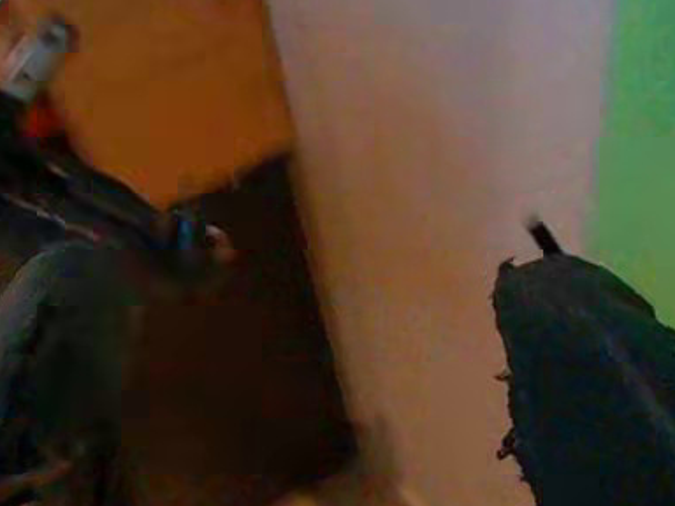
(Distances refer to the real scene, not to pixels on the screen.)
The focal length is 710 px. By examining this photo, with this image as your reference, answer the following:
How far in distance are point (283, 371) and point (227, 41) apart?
16.17 inches

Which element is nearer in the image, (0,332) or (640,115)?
(0,332)

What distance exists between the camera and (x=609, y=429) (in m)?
0.076

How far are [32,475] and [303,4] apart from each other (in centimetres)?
49.6

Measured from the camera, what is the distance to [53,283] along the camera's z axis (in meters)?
0.079

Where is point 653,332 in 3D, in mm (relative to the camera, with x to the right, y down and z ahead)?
(33, 8, 79)

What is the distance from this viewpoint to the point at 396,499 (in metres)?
0.956

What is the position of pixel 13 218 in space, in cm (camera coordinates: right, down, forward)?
(-10.0, -1.1, 21.0)

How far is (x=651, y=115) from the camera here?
0.307 meters

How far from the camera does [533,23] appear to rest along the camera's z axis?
1.106 feet

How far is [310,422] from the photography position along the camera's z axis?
2.884 ft

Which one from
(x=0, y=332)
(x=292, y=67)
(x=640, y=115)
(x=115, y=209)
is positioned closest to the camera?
(x=0, y=332)

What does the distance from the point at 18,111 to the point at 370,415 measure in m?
0.740

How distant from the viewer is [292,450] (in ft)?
2.907

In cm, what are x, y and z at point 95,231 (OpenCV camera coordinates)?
(-7.4, -0.7, 20.9)

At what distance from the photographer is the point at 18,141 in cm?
21.3

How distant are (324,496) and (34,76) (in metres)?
0.849

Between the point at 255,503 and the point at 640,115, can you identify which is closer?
the point at 640,115

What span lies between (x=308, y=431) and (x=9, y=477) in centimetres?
84.5

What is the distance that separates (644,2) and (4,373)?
0.282 meters

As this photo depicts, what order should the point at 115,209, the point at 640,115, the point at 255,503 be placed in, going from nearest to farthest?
the point at 115,209
the point at 640,115
the point at 255,503

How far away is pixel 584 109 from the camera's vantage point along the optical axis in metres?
0.339
